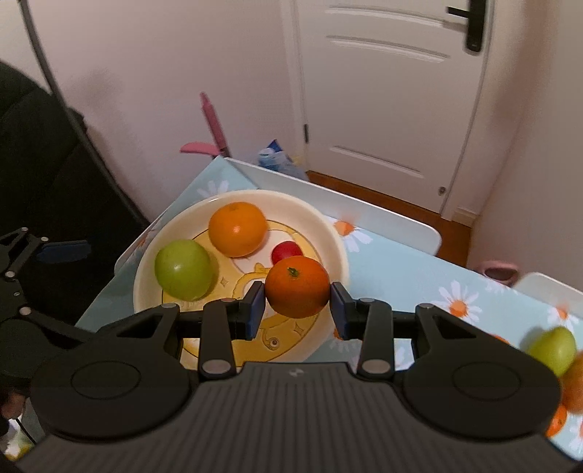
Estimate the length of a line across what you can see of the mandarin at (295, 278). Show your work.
True size ≈ 3.2 cm
Edges: (290, 257), (305, 317)
Size in the image = √((305 − 290)² + (317 − 257)²) = 62 px
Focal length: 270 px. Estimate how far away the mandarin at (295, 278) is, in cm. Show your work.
Distance = focal length × true size ÷ size in the image = 270 × 3.2 ÷ 62 = 13.9 cm
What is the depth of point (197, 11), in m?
0.593
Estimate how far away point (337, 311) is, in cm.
11.1
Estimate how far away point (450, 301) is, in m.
0.222
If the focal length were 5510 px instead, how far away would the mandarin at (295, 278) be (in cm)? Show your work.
Distance = focal length × true size ÷ size in the image = 5510 × 3.2 ÷ 62 = 284.4 cm
